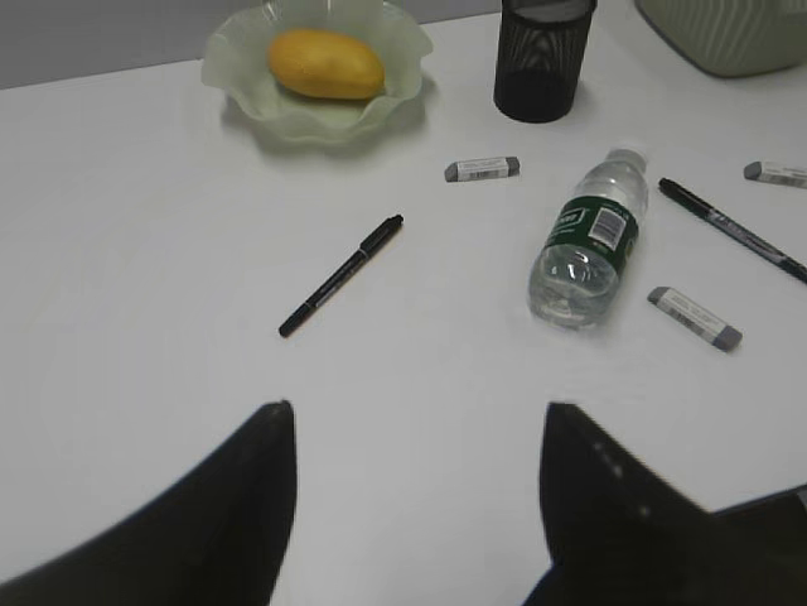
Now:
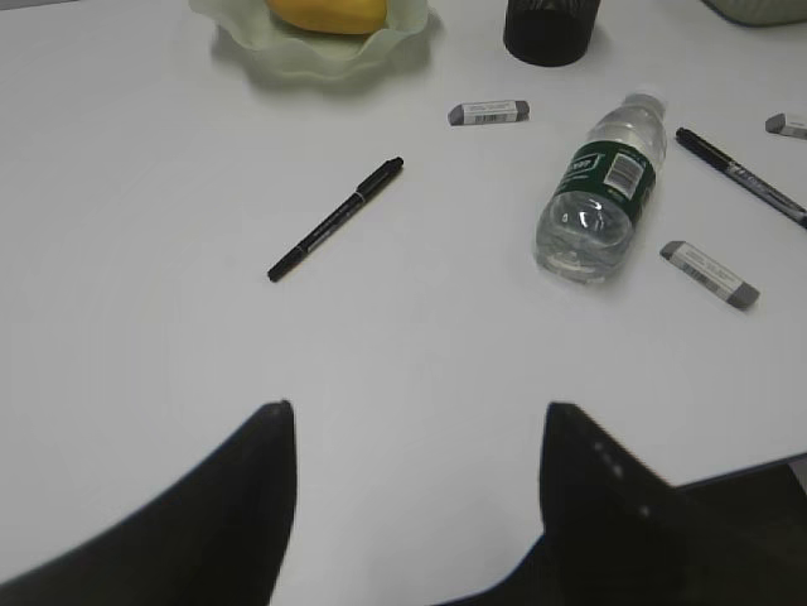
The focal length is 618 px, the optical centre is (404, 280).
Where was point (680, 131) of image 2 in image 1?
[662, 181]
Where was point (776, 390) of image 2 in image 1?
[761, 428]
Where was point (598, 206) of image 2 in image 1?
[584, 258]
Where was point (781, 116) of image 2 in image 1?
[757, 164]
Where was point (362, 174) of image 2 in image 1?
[366, 233]
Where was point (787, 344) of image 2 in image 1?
[770, 383]
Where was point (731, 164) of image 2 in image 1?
[712, 211]
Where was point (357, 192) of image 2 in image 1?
[360, 249]
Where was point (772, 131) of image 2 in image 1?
[750, 178]
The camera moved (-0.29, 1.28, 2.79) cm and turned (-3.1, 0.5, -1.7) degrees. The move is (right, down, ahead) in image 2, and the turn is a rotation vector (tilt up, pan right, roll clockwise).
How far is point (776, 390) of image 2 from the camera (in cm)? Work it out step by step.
In image 1: (761, 428)
Lens distortion: small
Without the rotation = (761, 428) rotated by (3.1, -0.5, 1.7) degrees = (746, 403)
Disparity in x = 746 − 776 = -30 px
Pixels from centre = 746 − 404 = 342 px
Depth = (focal length × move right − pixels from centre × move ahead) ÷ disparity = (618 × (-0.29) − 342 × 2.79) ÷ (-30) = (-179.22 − 954.18) ÷ (-30) = -1133.4 ÷ (-30) = 37.8 cm
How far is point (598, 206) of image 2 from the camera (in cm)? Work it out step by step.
In image 1: (584, 258)
Lens distortion: small
Without the rotation = (584, 258) rotated by (3.1, -0.5, 1.7) degrees = (580, 230)
Disparity in y = 230 − 206 = 24 px
Pixels from centre = 230 − 280 = -50 px
Depth = (focal length × move down − pixels from centre × move ahead) ÷ disparity = (618 × 1.28 − (-50) × 2.79) ÷ 24 = (791.04 − (-139.5)) ÷ 24 = 930.54 ÷ 24 = 38.8 cm
